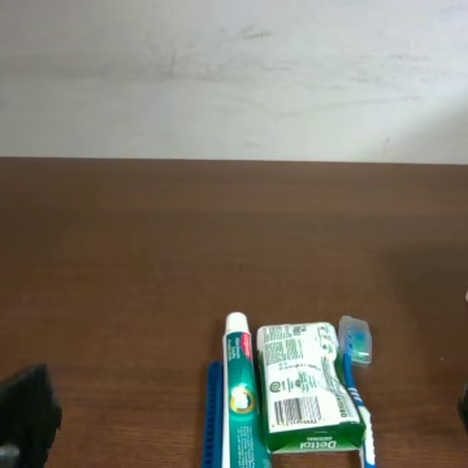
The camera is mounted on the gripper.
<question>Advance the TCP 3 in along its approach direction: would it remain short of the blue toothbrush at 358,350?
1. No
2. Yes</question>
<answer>2. Yes</answer>
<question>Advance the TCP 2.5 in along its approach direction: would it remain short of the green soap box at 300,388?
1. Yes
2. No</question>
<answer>1. Yes</answer>
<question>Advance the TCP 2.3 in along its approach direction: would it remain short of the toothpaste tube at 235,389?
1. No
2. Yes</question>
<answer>2. Yes</answer>
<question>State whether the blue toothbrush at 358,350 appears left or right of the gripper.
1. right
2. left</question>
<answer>1. right</answer>
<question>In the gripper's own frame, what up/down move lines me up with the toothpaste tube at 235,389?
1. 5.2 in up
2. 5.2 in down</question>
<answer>2. 5.2 in down</answer>
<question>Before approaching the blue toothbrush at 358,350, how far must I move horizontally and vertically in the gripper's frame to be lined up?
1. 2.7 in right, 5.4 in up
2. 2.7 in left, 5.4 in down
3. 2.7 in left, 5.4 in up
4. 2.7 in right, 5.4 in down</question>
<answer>4. 2.7 in right, 5.4 in down</answer>
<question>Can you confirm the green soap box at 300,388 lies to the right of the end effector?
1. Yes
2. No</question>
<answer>1. Yes</answer>
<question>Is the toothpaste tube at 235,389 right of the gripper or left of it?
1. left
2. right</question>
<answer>1. left</answer>
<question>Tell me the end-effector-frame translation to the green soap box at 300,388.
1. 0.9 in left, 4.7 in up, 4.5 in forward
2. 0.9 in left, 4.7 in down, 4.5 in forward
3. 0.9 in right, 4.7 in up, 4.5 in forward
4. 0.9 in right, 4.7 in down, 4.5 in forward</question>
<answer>4. 0.9 in right, 4.7 in down, 4.5 in forward</answer>
